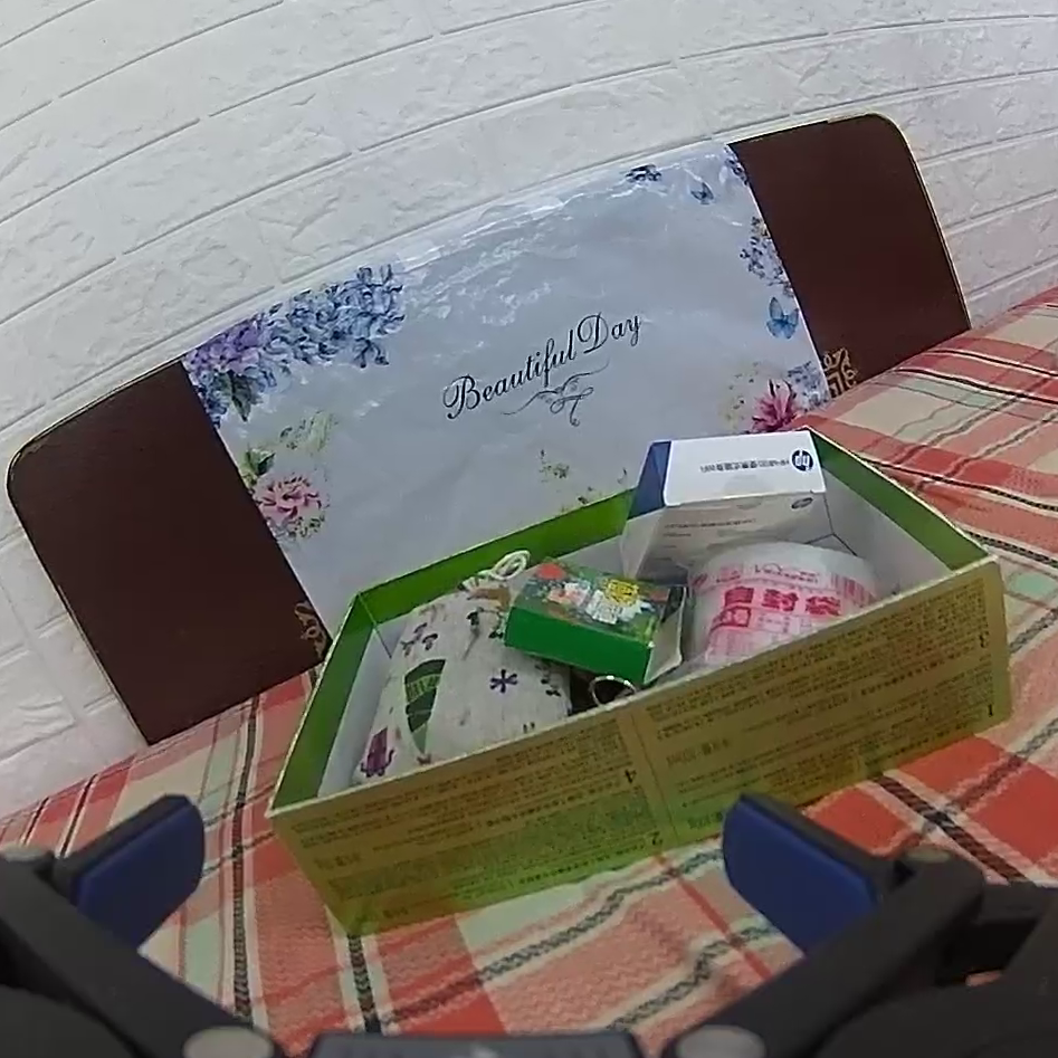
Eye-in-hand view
which farther the floral-covered board vs the small green carton at (585, 619)	floral-covered board
width of the small green carton at (585, 619) (centimetres)	6.9
the small green carton at (585, 619) to the printed cloth pouch at (461, 689) dist (centimetres)	5.9
depth of the printed cloth pouch at (461, 689) (centimetres)	34.4
